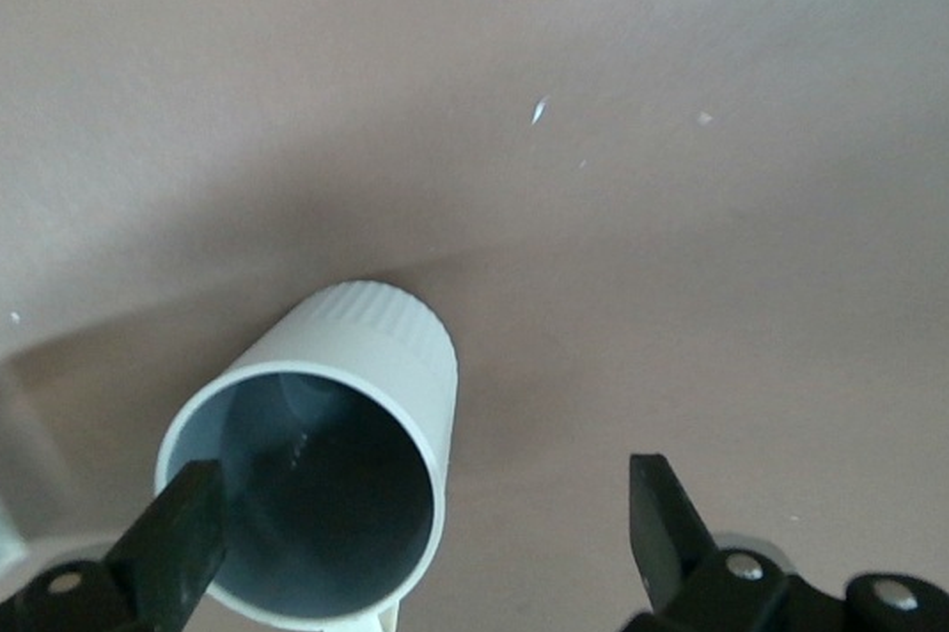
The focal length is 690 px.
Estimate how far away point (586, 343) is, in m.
0.281
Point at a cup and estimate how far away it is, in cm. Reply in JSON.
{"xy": [325, 425], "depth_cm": 27.8}
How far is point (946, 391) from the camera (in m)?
0.275
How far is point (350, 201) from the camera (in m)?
0.277
